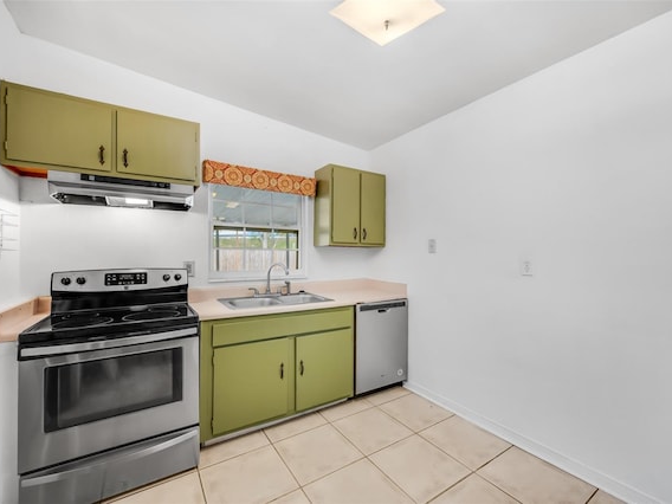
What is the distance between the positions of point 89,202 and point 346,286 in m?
2.37

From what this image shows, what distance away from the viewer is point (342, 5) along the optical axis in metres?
1.52

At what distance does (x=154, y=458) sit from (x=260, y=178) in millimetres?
2153

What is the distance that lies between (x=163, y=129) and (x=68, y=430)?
1.85 metres

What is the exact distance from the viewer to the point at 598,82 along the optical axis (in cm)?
178

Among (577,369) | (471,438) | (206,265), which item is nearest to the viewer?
(577,369)

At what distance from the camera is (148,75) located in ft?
7.76

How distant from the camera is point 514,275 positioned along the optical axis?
219 cm

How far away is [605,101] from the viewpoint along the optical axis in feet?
5.73

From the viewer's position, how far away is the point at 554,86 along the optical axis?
1.99m

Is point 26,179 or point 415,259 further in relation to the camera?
point 415,259

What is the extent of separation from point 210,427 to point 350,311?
1.34 m

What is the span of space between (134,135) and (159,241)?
79 cm

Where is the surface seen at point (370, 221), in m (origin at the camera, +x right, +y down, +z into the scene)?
(0.38, -0.33, 3.28)

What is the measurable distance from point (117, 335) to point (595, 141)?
295cm

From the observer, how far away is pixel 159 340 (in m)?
1.80

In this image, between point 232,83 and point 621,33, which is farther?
point 232,83

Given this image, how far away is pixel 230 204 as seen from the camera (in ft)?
9.34

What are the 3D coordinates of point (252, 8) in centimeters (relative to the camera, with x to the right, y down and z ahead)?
(-45, -132, 167)

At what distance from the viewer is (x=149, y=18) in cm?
177

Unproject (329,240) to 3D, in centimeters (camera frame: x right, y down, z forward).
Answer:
(-6, -11, 300)

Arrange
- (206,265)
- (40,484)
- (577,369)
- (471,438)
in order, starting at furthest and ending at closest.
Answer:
(206,265)
(471,438)
(577,369)
(40,484)
